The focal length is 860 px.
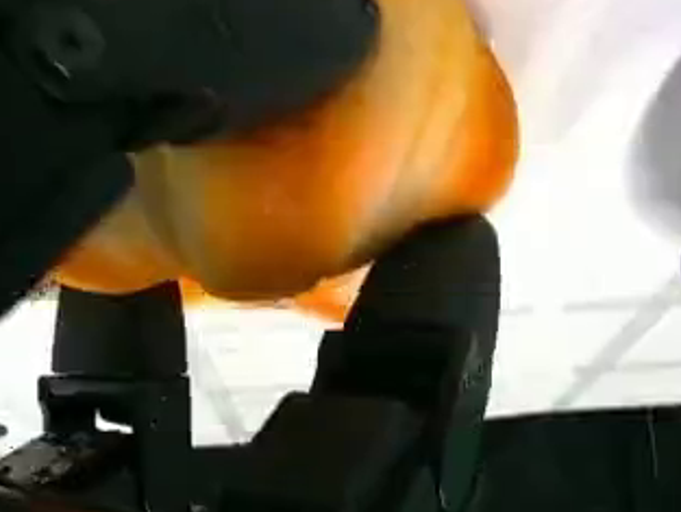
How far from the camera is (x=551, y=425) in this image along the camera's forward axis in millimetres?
781

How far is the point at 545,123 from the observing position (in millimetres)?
195

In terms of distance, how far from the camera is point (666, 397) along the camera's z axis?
0.459 meters

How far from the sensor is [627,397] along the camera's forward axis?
454 mm

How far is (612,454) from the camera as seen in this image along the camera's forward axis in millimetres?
767

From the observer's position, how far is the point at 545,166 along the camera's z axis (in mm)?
215

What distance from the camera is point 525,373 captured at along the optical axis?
39.8 centimetres

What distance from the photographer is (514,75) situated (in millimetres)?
178
